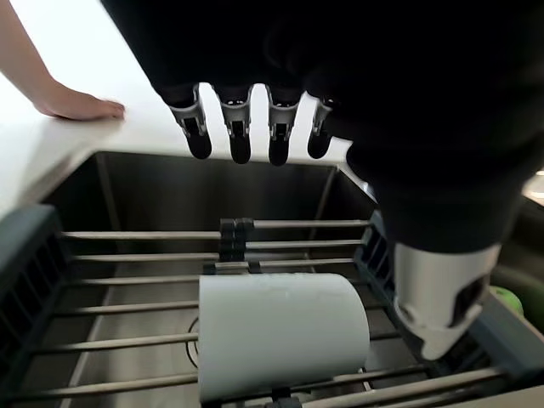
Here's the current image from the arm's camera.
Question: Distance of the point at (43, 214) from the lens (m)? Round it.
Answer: about 0.18m

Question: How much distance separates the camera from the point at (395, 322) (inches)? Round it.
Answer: about 9in

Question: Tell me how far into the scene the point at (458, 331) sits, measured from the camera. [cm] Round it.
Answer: about 10cm

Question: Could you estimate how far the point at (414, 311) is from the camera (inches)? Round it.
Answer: about 4in

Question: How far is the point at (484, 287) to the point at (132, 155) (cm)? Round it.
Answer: about 42cm

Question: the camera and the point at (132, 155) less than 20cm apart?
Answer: no

